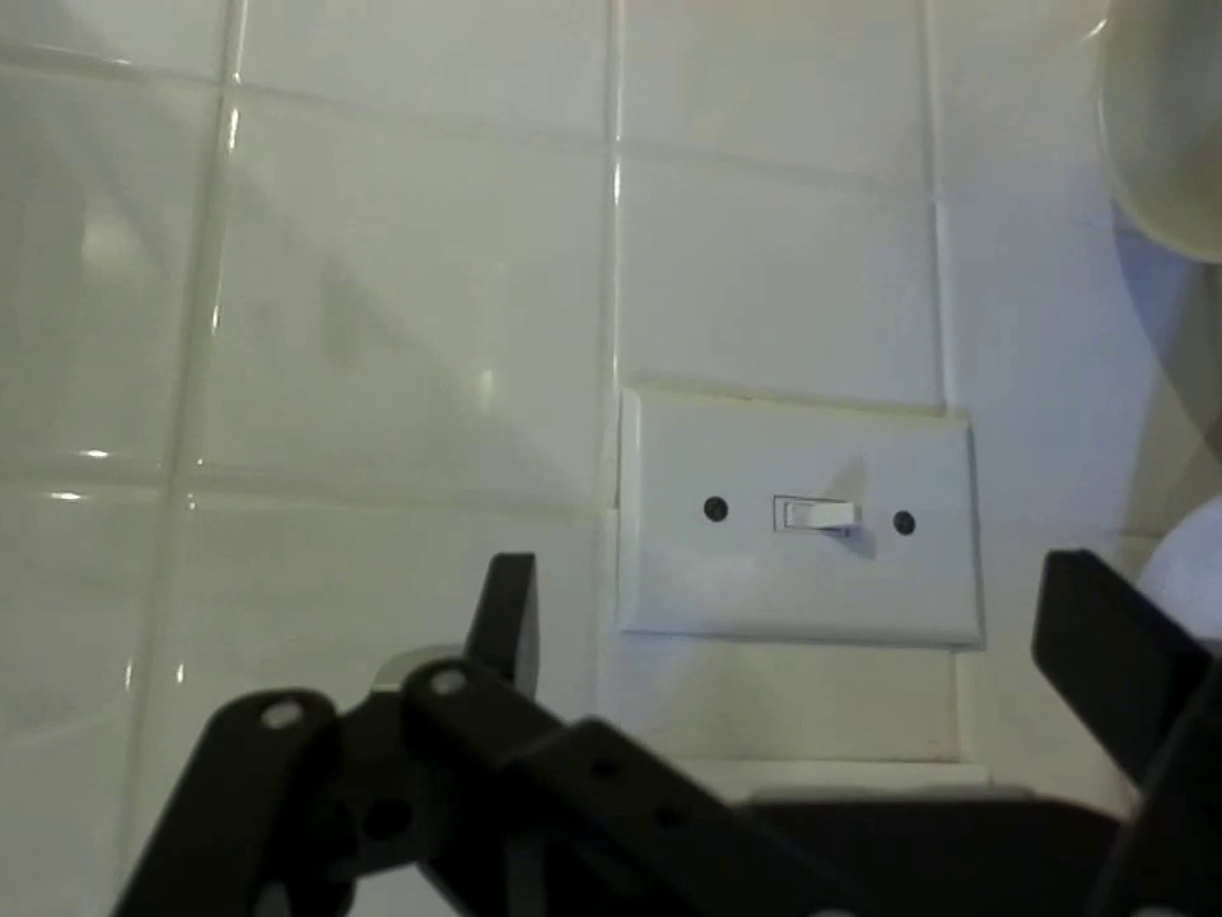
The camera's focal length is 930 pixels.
Input: Is it true that the white toggle light switch is anywhere but the left half of the image?
Output: yes
Input: If the goal is to get the white toggle light switch farther from the photo's vertical midline, should I tap its right or left side?
Output: left
